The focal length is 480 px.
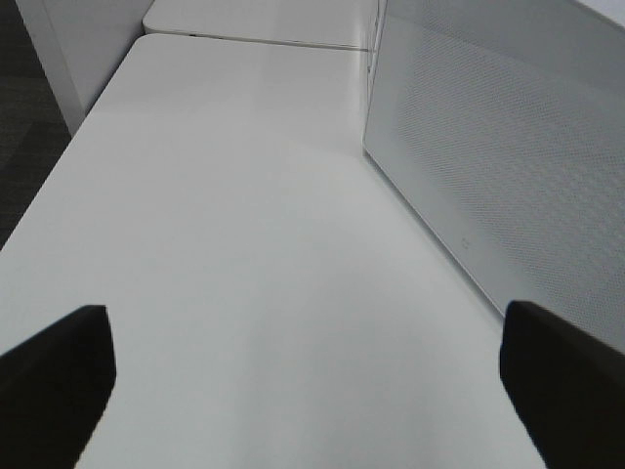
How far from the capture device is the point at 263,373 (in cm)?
36.5

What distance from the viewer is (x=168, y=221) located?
0.465 m

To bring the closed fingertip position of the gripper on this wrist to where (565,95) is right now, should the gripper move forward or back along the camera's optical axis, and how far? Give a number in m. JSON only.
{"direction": "forward", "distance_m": 0.158}

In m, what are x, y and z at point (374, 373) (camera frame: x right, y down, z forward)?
(0.049, 0.122, 0.368)

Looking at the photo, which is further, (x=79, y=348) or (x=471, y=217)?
(x=471, y=217)

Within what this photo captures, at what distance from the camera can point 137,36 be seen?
0.730 metres

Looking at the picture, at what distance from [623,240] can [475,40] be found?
160 mm

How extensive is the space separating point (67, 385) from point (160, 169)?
43.7 cm

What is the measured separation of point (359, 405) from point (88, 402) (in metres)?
0.277

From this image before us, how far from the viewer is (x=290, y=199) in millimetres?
491

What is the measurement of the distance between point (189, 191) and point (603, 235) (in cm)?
36.3

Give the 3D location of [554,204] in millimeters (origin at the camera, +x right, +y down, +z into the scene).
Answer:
(155, -5, 310)

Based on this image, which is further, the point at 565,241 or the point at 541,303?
the point at 541,303

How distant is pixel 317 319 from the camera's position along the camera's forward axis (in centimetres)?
39.8

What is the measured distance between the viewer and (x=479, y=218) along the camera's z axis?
0.387 m

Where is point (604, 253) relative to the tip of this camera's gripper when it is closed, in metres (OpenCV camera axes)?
(0.172, -0.008, 0.164)

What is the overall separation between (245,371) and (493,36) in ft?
0.961

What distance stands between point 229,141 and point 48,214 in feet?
0.650

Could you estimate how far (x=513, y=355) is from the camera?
0.381 feet

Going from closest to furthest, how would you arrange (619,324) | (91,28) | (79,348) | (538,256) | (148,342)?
(79,348) < (619,324) < (538,256) < (148,342) < (91,28)

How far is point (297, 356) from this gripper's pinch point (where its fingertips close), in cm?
26.7

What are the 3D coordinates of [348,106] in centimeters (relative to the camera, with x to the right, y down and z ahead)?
(4.7, -13.4, 60.2)

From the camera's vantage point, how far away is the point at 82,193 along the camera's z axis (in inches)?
19.13

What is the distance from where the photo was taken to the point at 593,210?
0.284 meters

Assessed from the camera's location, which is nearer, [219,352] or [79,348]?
[79,348]

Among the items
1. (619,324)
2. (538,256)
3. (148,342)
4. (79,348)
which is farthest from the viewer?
(148,342)

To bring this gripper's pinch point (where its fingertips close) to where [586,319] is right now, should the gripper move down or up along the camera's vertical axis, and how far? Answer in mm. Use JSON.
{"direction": "down", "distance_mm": 36}
